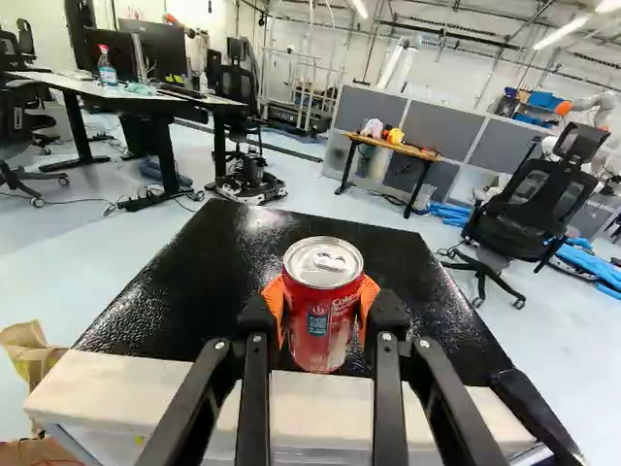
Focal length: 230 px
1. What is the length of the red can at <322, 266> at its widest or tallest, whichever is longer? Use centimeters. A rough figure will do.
around 12 cm
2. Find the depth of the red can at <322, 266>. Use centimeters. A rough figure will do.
around 16 cm
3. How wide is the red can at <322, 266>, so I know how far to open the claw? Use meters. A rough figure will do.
around 0.05 m
